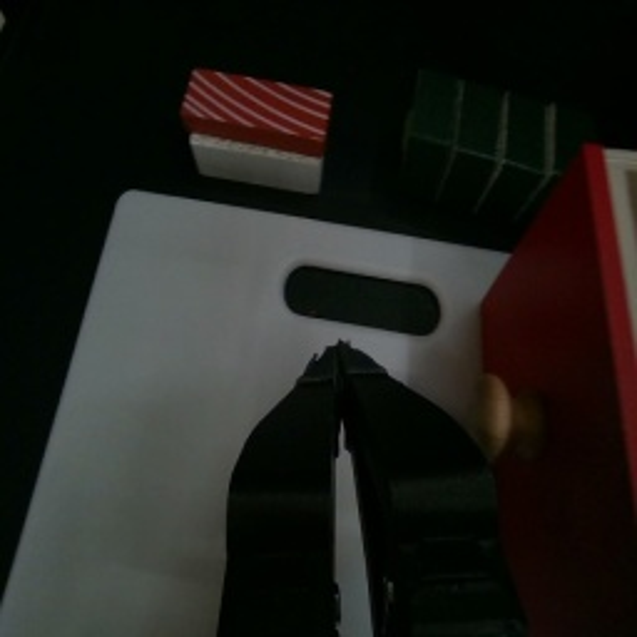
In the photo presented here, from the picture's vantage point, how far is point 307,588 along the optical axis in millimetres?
68

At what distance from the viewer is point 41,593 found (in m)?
0.15

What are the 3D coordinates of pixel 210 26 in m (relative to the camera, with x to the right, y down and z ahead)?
(-0.076, -0.150, 0.267)

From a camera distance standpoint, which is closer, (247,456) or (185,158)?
(247,456)

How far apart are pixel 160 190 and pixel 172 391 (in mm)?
91

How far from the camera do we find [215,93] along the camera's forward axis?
0.21 metres

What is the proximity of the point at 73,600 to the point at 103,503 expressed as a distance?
0.092 feet

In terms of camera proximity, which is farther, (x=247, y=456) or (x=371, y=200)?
(x=371, y=200)

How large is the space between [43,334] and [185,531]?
10.3 cm

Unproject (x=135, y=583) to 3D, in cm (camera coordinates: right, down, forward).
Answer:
(-7.5, 8.1, 15.6)

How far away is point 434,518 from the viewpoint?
0.07 meters

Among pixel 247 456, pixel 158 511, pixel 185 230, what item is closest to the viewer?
pixel 247 456

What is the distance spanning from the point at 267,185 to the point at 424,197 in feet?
0.29

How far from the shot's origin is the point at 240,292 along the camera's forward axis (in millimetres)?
201

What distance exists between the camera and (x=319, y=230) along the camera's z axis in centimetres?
21.4

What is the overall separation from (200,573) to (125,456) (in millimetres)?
51

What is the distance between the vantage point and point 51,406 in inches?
7.04

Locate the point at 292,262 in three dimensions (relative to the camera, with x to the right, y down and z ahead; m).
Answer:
(-0.015, -0.021, 0.207)

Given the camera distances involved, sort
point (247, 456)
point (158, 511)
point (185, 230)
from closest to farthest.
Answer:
point (247, 456), point (158, 511), point (185, 230)

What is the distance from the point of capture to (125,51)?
25.6 cm

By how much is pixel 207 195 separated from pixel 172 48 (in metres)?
0.10

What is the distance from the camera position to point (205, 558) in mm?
161

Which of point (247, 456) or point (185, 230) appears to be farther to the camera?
point (185, 230)
